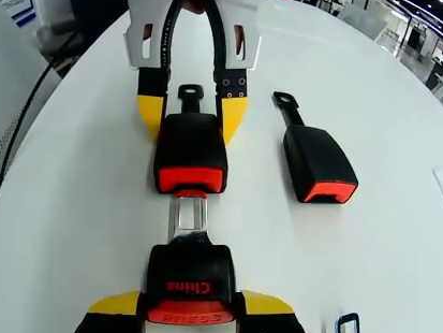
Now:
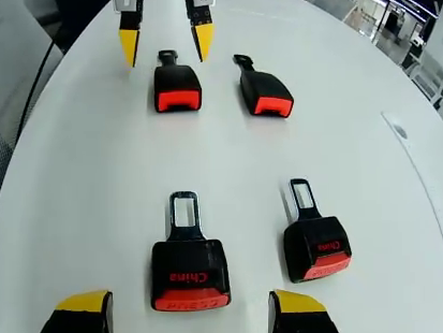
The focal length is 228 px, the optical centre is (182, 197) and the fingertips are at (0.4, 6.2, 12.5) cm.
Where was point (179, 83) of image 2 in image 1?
[198, 152]
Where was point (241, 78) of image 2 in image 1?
[287, 138]
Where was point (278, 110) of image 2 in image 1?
[335, 195]
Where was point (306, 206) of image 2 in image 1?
out of view
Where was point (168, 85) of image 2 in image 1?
[183, 156]
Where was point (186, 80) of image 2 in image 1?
[207, 146]
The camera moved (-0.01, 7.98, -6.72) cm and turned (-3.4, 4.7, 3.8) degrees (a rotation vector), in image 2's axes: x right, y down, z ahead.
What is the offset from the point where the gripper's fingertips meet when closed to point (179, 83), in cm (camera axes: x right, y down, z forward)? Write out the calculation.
Same point in image 1: (198, 152)
Lens distortion: too large to triangulate
Depth ≈ 22.1 cm
Right of the camera ≈ -0.3 cm
Down from the camera ≈ -12.1 cm
From the fingertips = (right, down, depth) - fingertips = (-0.3, -12.1, 22.1) - (0.4, 6.2, 12.5) = (-0.7, -18.3, 9.6) cm
Between the fingers? no
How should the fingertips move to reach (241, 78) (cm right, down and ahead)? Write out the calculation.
Same point in image 1: (287, 138)
Lens distortion: too large to triangulate
Depth ≈ 25.6 cm
Right of the camera ≈ 7.6 cm
Down from the camera ≈ -15.1 cm
From the fingertips = (right, down, depth) - fingertips = (7.6, -15.1, 25.6) - (0.4, 6.2, 12.5) = (7.2, -21.3, 13.1) cm
Between the fingers? no
